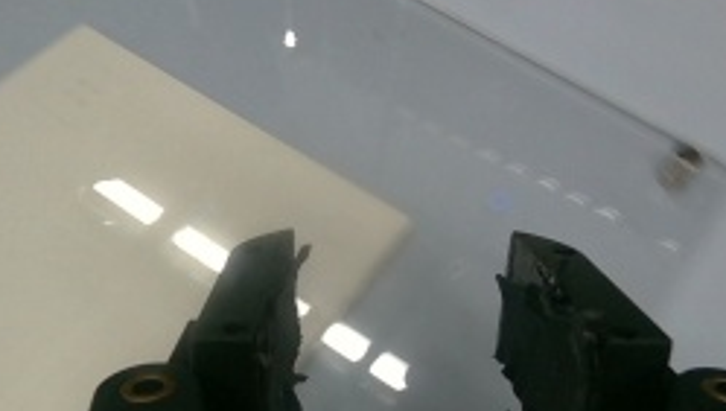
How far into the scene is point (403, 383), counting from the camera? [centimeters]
15.4 cm
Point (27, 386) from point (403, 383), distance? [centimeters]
9.1 cm
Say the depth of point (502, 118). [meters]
0.209 m
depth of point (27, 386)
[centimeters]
14.6 cm
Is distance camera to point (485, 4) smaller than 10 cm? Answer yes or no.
no
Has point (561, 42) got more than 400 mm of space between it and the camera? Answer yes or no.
no
